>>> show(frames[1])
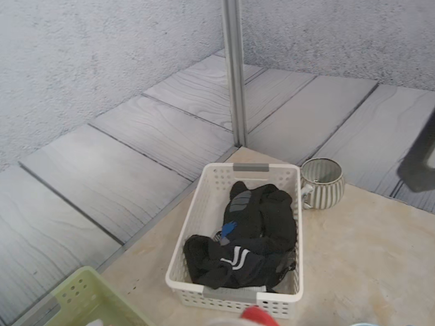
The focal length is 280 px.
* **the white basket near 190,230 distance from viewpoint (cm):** 51.5
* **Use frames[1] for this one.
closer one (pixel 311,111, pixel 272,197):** pixel 272,197
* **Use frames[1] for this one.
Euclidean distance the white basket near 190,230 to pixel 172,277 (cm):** 10.0
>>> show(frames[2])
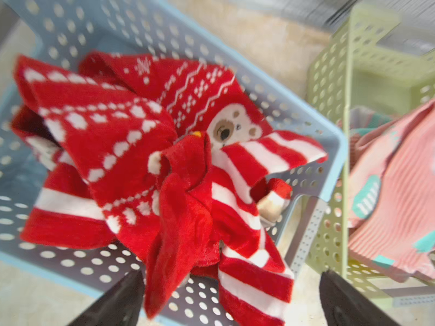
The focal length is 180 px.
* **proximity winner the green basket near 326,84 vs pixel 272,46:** green basket near 326,84
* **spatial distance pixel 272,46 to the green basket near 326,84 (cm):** 9.2
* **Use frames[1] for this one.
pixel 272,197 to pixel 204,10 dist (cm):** 41.8
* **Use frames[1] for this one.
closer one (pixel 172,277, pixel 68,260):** pixel 172,277
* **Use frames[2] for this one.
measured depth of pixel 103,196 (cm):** 12.7
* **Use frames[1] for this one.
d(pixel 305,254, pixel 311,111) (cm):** 33.4
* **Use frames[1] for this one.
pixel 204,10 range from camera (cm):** 64.3
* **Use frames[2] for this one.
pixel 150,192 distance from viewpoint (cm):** 14.3
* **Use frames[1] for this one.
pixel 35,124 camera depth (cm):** 43.6
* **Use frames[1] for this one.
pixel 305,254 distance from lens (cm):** 50.9
